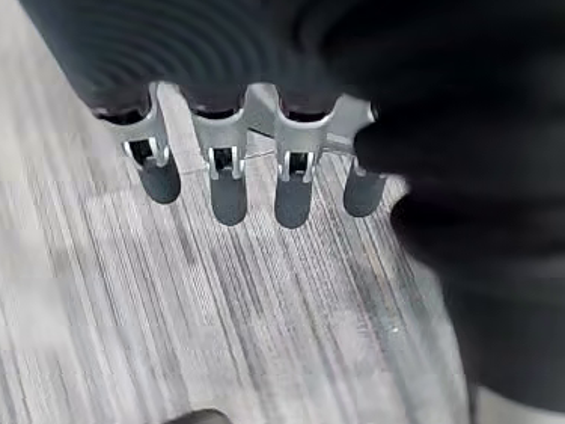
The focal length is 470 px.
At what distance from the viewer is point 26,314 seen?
1.825 ft

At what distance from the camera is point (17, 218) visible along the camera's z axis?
59.1cm

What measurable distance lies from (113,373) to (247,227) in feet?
0.83

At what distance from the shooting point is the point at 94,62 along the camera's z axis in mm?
90

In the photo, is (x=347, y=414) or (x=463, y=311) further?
(x=347, y=414)

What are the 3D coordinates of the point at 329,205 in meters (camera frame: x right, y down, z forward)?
(0.065, -0.007, 0.668)

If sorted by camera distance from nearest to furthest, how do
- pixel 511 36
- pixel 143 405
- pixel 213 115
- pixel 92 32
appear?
pixel 511 36 → pixel 92 32 → pixel 213 115 → pixel 143 405

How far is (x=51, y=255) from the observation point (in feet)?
1.92

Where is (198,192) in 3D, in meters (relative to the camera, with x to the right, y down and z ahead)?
(-0.114, -0.025, 0.642)

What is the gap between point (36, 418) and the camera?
0.52 meters

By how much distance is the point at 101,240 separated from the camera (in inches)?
23.61

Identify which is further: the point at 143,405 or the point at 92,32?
the point at 143,405

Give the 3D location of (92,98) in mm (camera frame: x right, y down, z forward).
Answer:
(-40, -24, 104)

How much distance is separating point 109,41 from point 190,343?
53.7 centimetres

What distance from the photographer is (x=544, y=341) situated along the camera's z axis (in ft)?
0.23

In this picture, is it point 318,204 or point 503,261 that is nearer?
point 503,261

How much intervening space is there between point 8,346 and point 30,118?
29.5 cm

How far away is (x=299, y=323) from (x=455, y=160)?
565mm

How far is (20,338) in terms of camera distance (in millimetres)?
546

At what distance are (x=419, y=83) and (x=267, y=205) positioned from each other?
23.16 inches

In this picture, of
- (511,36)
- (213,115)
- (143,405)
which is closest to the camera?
(511,36)

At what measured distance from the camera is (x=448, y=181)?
0.221 ft
